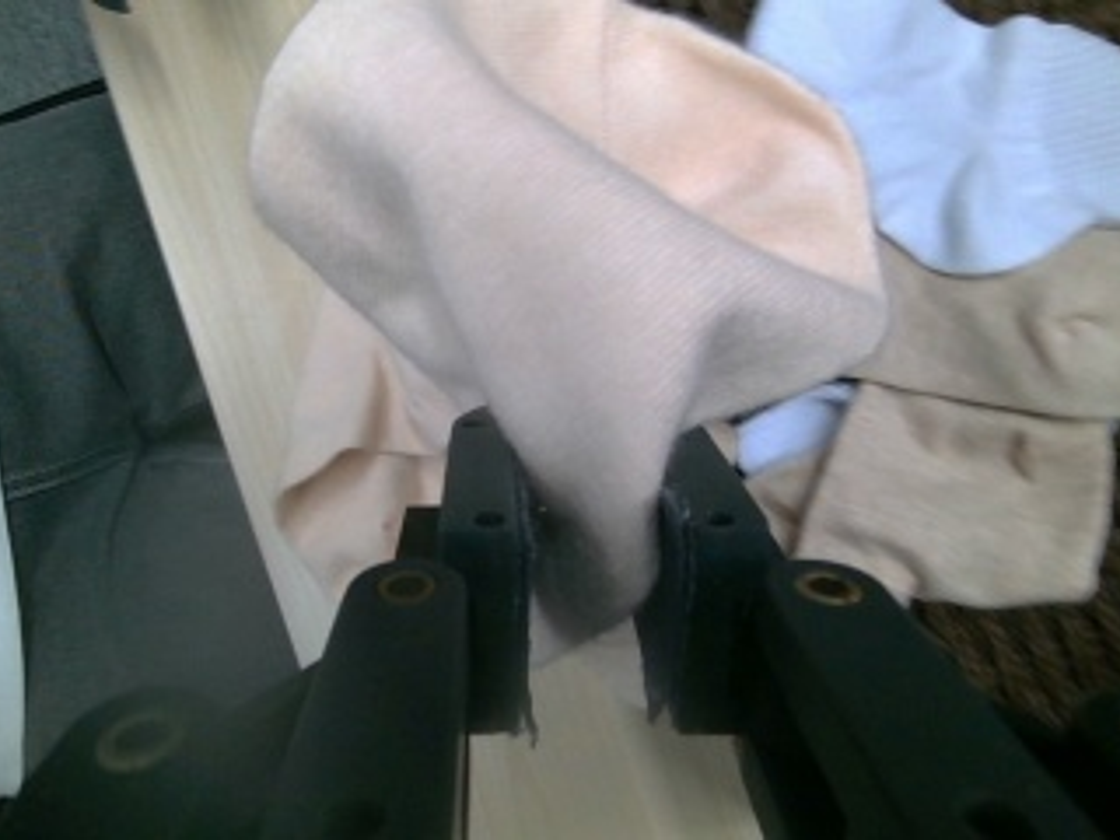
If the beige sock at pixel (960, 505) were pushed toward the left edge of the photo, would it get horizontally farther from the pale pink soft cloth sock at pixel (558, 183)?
No.

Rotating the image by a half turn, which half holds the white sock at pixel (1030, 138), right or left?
Left.

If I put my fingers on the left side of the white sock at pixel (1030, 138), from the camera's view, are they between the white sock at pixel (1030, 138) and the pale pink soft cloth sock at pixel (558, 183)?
Yes.

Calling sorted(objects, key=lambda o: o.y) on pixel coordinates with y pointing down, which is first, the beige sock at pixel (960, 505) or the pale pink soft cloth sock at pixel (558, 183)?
The pale pink soft cloth sock.

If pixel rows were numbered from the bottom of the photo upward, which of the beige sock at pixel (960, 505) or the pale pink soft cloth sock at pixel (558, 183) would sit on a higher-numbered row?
The pale pink soft cloth sock.

